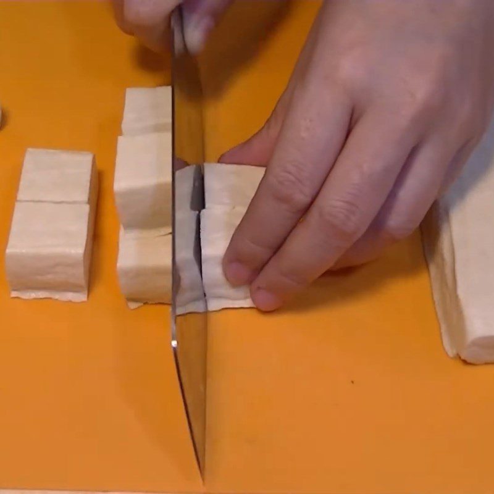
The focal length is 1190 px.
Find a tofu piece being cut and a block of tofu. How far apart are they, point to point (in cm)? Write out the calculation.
Tofu piece being cut: pixel (144, 183), depth ≈ 45.6 cm
Block of tofu: pixel (214, 254), depth ≈ 44.7 cm
Gap across the image ≈ 3.8 cm
Depth gap = 45.6 - 44.7 = 0.9 cm
Straight-line distance = sqrt(gap across the image^2 + depth gap^2) = sqrt(3.8^2 + 0.9^2) = 3.9 cm
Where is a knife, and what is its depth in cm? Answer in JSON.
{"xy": [189, 242], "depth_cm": 43.8}
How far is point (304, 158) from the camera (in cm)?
41.3
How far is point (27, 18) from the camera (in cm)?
53.8
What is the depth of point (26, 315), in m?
0.457
